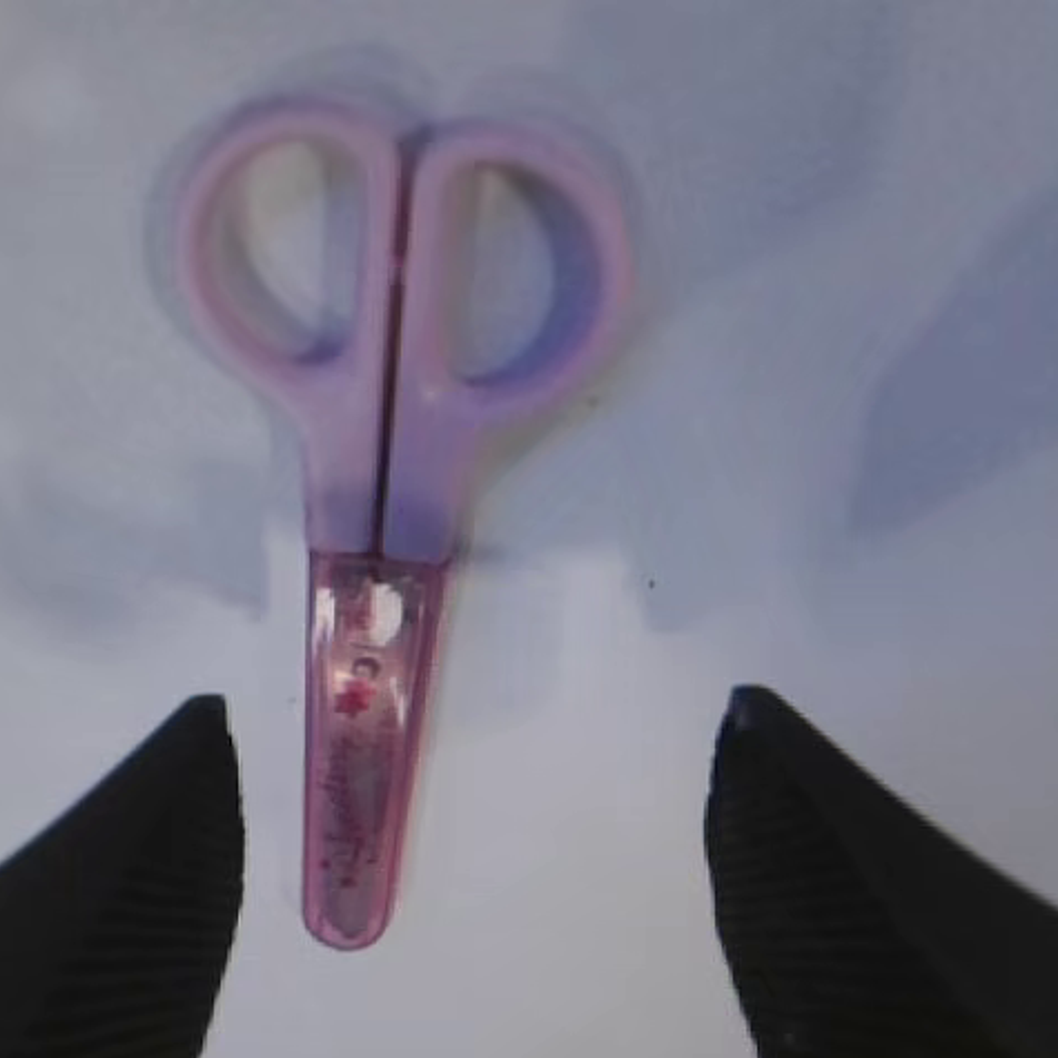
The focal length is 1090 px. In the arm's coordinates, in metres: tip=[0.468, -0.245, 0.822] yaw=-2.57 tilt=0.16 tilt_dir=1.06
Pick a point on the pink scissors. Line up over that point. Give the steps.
Pink scissors: pixel (384, 477)
Spot straight below the gripper: (497, 570)
Error right in the picture ≈ -0.014 m
Error up in the picture ≈ 0.015 m
Picture right, in the arm's axes = (cos(yaw), sin(yaw)) = (cos(-2.57), sin(-2.57)) = (-0.841, -0.541)
Picture up, in the arm's axes = (-sin(yaw), cos(yaw)) = (0.541, -0.841)
Move = error right × picture right + error up × picture up = -0.014 × (-0.841, -0.541) + 0.015 × (0.541, -0.841) = (0.020, -0.005) m
New position = tip + move = (0.468, -0.245) + (0.020, -0.005) = (0.488, -0.250) m
Distance to move = √(0.020² + (-0.005)²) = 0.021 m
Lined up before moving (within 0.02 m)? 0.021 ≥ 0.02, so no
